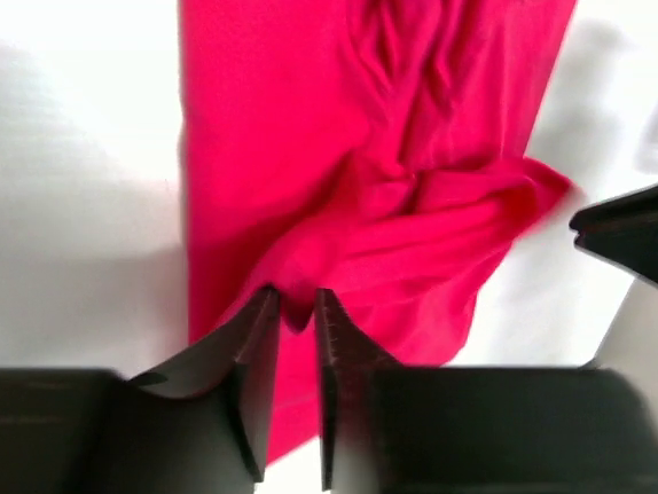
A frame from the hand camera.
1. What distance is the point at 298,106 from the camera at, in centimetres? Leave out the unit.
17.7
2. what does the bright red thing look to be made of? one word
fabric
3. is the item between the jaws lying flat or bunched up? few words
bunched up, with folds
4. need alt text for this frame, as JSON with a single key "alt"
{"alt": "Wrist camera view of dark gripper jaws at a crumpled pinkish-red cloth on a pale surface"}
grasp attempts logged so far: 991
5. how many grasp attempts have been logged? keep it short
991 grasp attempts
